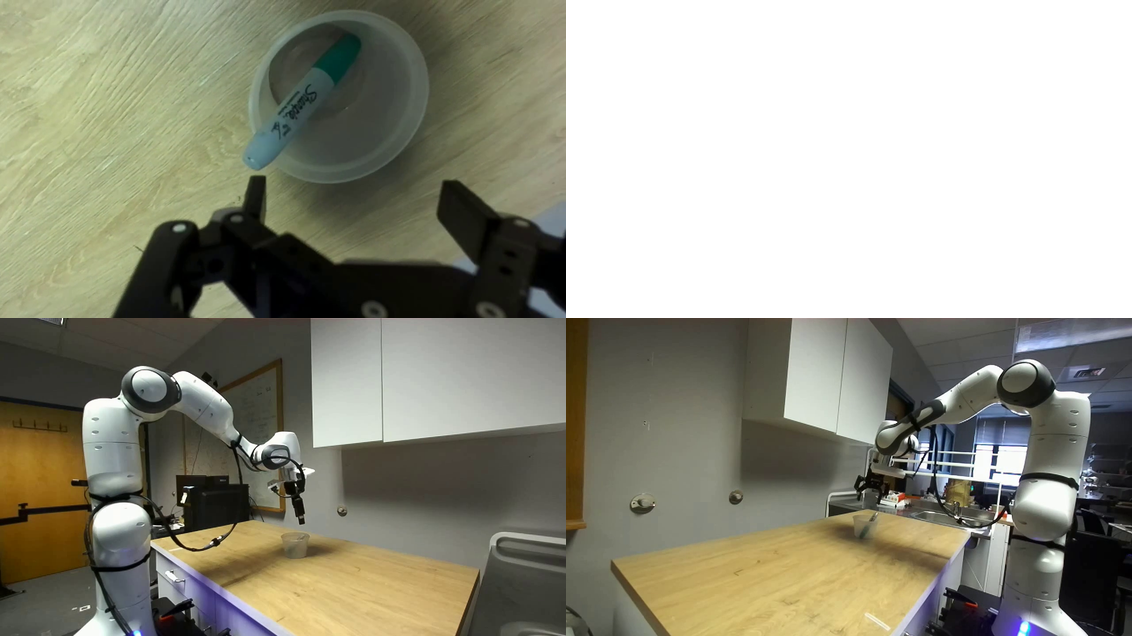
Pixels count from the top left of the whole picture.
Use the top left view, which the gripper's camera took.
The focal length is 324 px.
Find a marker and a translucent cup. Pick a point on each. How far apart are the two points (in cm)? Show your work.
Marker: at (301, 103), depth ≈ 23.4 cm
Translucent cup: at (375, 128), depth ≈ 28.8 cm
Gap across the image ≈ 7.0 cm
Depth gap = 28.8 − 23.4 = 5.4 cm
Straight-line distance = √(gap across the image² + depth gap²) = √(7.0² + 5.4²) = 8.8 cm
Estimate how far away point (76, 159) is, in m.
0.294
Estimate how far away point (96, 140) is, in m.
0.287
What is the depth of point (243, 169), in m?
0.321
